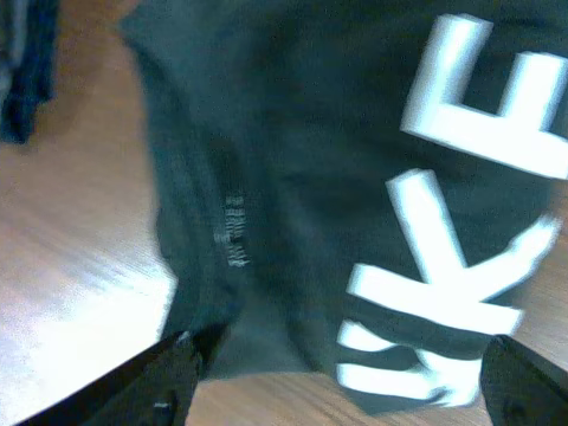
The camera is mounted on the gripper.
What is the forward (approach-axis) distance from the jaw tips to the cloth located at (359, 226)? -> around 0.076 meters
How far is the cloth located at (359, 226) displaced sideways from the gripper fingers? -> right: 0.008 meters
